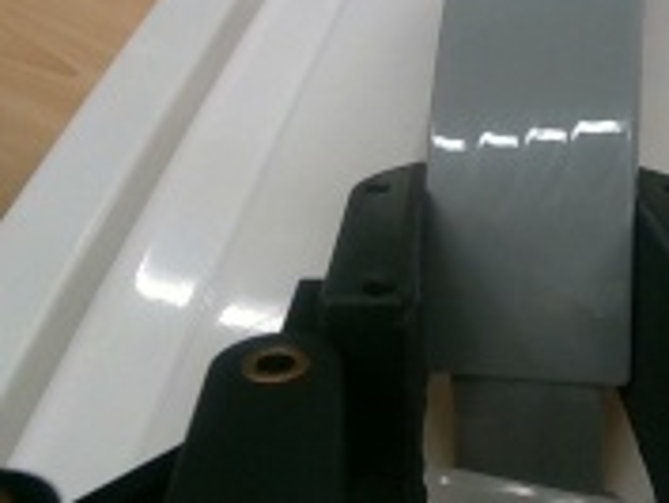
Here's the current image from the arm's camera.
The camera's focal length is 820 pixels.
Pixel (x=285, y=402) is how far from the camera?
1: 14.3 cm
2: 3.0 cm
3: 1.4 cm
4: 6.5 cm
4
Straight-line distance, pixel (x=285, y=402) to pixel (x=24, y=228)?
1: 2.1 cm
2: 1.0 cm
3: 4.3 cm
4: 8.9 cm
4
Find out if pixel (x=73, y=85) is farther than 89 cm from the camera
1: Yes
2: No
2
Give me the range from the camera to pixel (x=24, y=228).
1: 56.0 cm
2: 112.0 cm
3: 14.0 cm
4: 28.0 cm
3
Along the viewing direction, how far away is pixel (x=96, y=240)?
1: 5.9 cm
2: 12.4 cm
2
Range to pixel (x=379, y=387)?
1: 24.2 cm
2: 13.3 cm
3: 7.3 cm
3
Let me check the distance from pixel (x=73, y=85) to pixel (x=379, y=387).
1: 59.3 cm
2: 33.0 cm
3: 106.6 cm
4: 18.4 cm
2
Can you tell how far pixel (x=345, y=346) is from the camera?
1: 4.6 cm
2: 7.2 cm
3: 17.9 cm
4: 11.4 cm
2
